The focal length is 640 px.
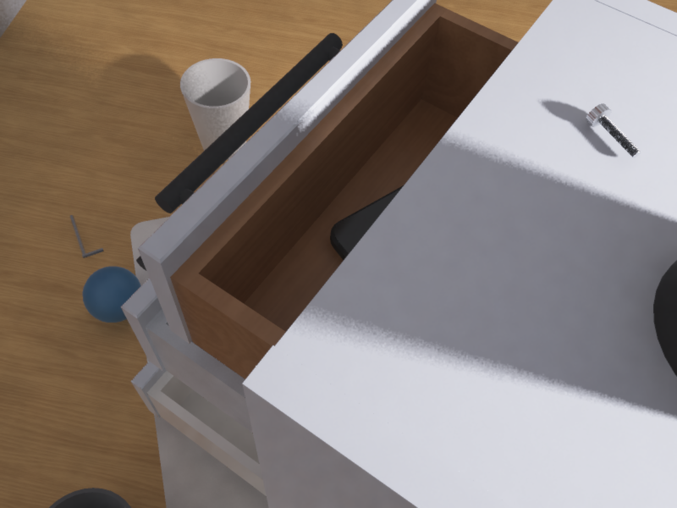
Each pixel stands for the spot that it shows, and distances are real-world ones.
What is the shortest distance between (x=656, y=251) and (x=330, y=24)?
0.761 meters

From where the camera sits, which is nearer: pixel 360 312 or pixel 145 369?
pixel 360 312

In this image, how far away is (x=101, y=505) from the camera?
19.54 inches

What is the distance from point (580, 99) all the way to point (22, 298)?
0.593m

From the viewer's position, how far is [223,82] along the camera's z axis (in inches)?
29.40

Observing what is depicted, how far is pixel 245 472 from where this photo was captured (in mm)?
532

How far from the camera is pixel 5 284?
674 mm

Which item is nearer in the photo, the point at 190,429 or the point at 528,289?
the point at 528,289

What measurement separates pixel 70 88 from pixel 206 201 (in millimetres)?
659

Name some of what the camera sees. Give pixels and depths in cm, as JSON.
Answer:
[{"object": "bolt", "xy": [602, 119], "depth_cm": 26.6}, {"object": "hex key", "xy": [79, 240], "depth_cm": 70.2}, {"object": "cup", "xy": [214, 91], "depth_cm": 75.6}, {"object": "ball", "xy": [109, 293], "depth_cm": 61.5}]

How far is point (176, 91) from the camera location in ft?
2.722

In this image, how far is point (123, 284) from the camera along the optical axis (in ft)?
2.042

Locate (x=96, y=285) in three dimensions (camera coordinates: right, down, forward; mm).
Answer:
(-234, 31, 617)

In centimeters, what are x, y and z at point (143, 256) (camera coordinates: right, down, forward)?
(-7.8, 0.1, 25.5)

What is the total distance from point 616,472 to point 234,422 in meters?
0.443

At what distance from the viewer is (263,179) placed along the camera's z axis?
288 mm

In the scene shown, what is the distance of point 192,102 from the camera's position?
0.688 meters
